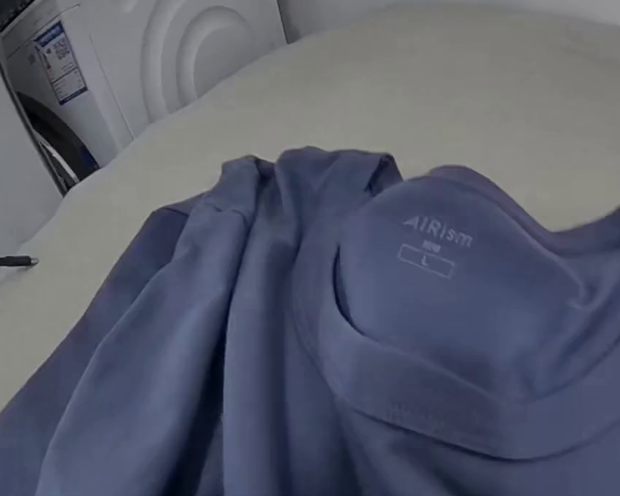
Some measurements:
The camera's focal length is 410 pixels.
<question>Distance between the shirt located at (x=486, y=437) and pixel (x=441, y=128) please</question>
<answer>Roughly 19.1 centimetres.</answer>
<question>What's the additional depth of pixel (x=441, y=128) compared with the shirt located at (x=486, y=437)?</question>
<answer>Roughly 13.1 centimetres.</answer>
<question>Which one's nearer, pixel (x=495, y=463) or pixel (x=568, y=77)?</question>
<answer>Pixel (x=495, y=463).</answer>
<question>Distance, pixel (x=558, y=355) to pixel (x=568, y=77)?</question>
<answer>Roughly 28.1 centimetres.</answer>
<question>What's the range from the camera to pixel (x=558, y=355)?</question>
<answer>Roughly 12.2 centimetres.</answer>
